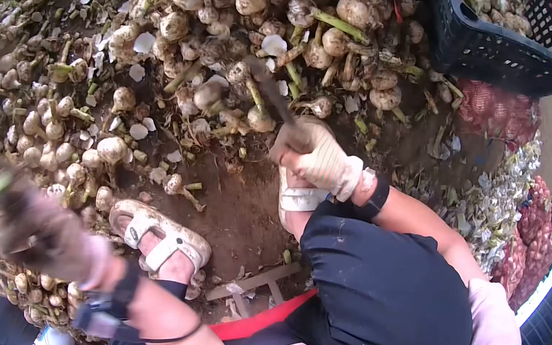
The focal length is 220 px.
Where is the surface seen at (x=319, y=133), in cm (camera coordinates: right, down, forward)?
(5.3, -4.8, 26.8)

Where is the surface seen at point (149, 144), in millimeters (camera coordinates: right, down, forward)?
(-254, -60, 399)

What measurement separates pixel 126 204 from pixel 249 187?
263 mm

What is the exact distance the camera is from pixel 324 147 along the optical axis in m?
0.26

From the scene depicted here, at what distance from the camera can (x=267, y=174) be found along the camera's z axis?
46.5cm

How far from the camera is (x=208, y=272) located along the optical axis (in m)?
0.52

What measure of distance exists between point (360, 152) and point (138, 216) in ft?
1.57

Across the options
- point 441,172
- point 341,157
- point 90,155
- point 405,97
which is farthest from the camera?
point 441,172

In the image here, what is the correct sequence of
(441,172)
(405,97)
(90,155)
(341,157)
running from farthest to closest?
(441,172) > (405,97) > (90,155) > (341,157)

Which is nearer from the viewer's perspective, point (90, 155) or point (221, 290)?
point (90, 155)

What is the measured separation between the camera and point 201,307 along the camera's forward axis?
0.54 meters

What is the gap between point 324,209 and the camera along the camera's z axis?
321mm

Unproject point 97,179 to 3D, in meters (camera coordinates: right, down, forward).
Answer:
(-0.396, 0.012, 0.381)

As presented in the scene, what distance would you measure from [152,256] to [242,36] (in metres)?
0.44

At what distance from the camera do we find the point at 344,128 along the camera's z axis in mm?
422

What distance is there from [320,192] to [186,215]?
0.29 meters

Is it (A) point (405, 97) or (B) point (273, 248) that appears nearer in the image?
(A) point (405, 97)

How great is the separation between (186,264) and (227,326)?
0.17 meters

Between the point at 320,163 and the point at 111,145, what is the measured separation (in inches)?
14.38

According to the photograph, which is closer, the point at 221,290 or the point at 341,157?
the point at 341,157

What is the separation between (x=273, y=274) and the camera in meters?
0.53

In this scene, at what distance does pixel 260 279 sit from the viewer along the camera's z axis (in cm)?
53.2

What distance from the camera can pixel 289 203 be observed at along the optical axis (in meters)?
0.39
